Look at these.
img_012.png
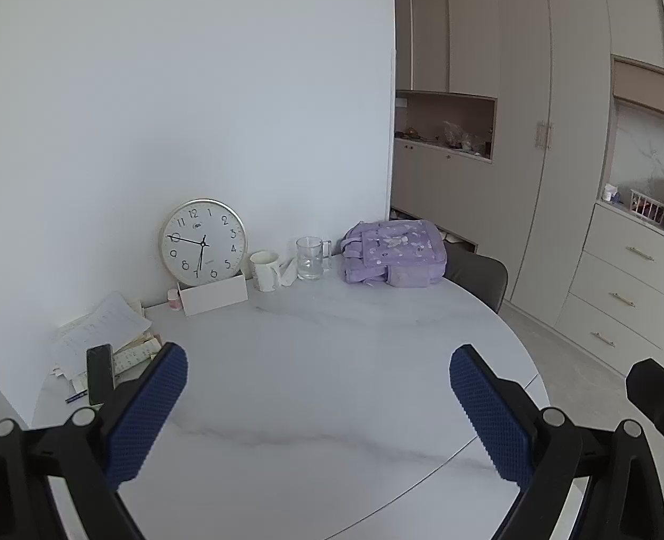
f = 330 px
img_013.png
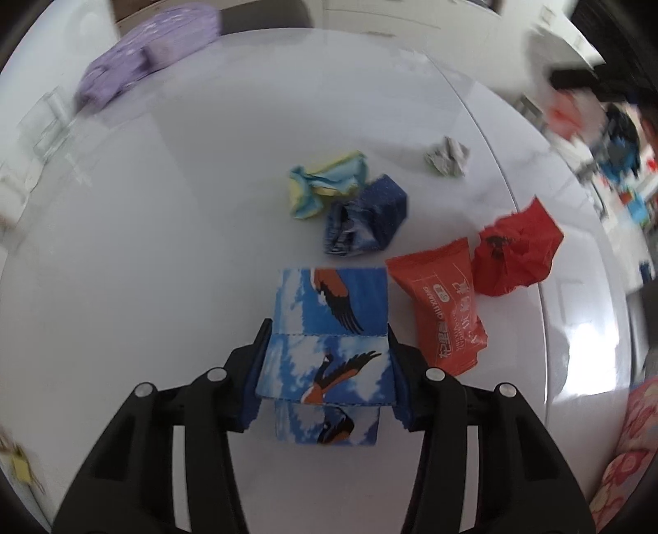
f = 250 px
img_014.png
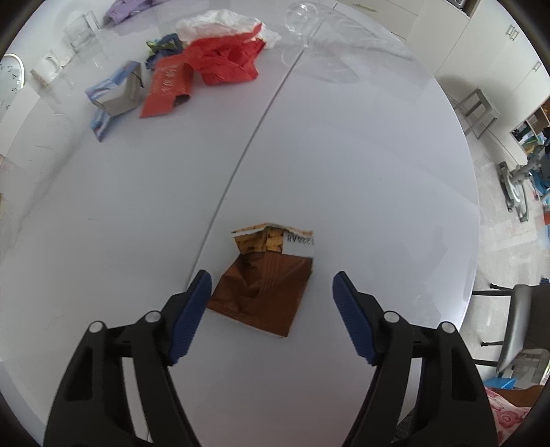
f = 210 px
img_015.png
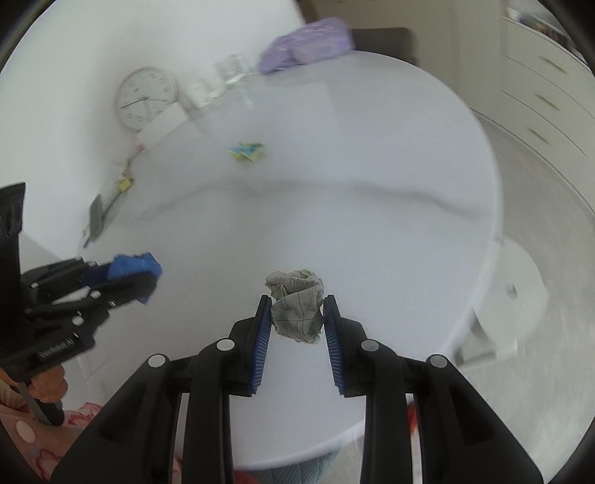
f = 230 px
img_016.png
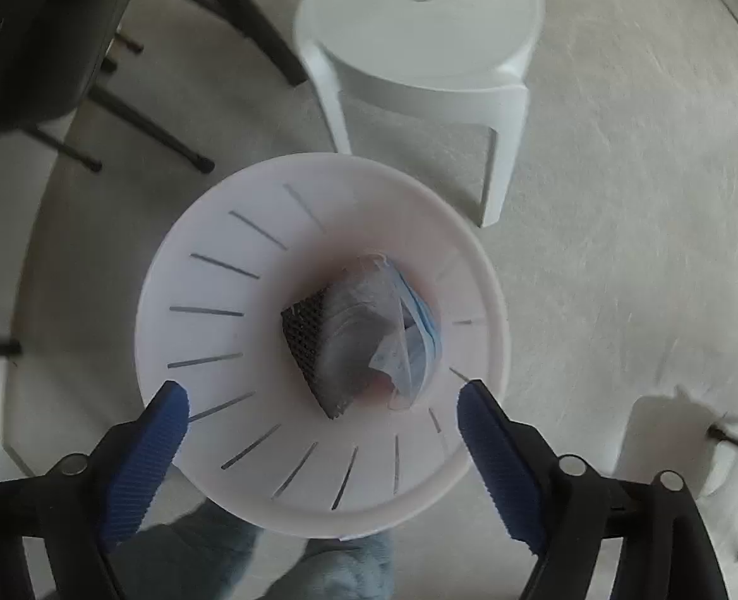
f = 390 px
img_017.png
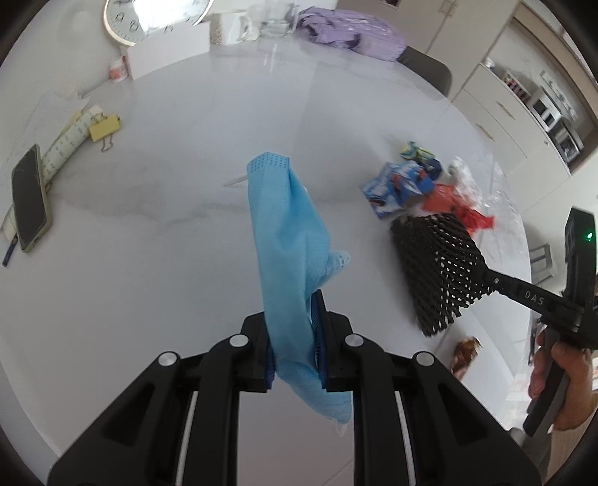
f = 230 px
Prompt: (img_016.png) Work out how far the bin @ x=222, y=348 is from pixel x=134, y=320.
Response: 27.1 inches

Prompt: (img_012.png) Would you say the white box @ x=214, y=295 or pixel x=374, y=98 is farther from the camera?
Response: Pixel x=374, y=98

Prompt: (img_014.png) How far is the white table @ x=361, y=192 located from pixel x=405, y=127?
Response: 4.0 inches

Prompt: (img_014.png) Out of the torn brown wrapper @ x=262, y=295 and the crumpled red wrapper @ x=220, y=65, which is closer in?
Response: The torn brown wrapper

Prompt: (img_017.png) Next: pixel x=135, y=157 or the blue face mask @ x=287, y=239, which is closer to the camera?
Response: The blue face mask @ x=287, y=239

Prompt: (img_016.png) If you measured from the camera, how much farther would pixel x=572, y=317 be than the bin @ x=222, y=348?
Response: 14.4 inches

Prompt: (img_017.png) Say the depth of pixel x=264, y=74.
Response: 13.8 inches

